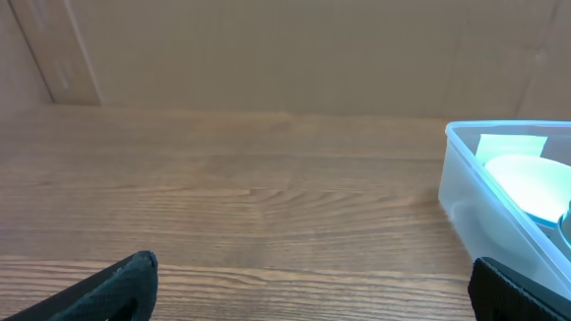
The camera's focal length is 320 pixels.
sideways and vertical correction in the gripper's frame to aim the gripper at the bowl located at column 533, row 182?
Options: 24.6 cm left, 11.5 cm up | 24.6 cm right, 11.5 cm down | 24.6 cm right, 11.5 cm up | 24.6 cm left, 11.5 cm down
24.6 cm right, 11.5 cm down
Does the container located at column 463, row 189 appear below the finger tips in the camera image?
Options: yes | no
no
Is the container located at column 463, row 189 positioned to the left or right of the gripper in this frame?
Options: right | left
right
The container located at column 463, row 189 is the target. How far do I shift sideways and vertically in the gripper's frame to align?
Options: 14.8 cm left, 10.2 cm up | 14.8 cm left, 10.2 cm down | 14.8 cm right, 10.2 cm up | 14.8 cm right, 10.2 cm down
14.8 cm right, 10.2 cm down
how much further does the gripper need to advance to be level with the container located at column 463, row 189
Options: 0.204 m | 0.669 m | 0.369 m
0.204 m
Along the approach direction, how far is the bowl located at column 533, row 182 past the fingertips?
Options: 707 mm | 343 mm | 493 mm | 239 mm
239 mm
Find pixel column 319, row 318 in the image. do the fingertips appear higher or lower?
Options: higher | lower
higher
